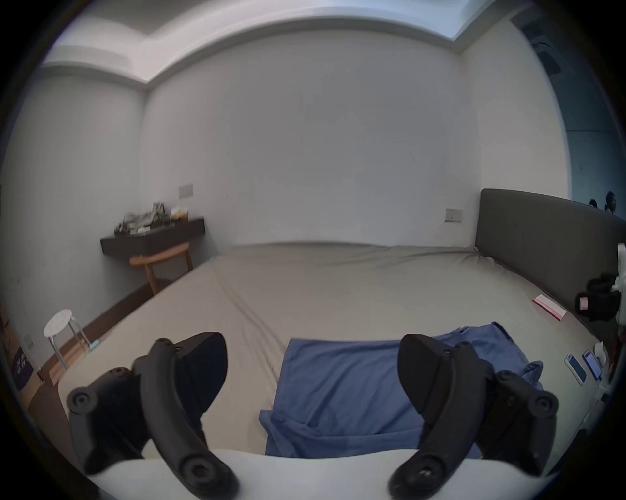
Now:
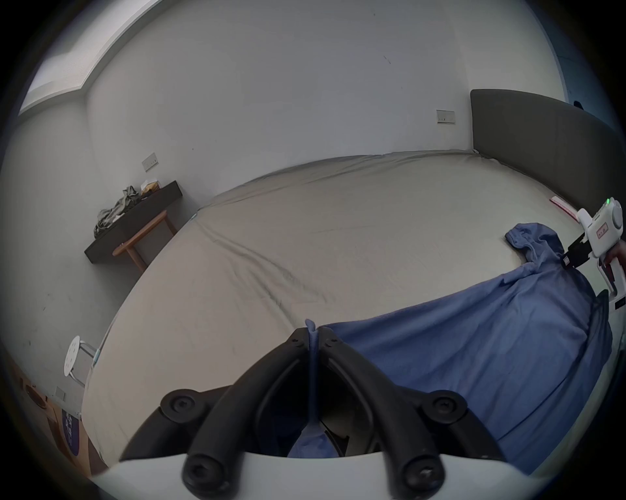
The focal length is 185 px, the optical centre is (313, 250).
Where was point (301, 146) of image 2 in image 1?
[320, 226]
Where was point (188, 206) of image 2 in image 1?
[208, 246]
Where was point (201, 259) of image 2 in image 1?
[214, 308]
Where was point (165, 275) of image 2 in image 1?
[178, 308]
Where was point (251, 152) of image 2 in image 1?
[275, 218]
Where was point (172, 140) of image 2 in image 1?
[211, 181]
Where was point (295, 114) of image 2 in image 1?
[321, 195]
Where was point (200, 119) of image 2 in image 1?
[240, 173]
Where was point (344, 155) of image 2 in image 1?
[355, 241]
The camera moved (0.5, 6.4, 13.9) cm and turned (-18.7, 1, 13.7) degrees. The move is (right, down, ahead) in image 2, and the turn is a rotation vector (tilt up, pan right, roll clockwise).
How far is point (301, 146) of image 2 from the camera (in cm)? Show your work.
In image 1: (320, 226)
Lens distortion: too large to triangulate
Estimated depth ≈ 102.9 cm
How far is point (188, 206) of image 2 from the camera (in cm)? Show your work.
In image 1: (208, 246)
Lens distortion: too large to triangulate
Estimated depth ≈ 122.5 cm
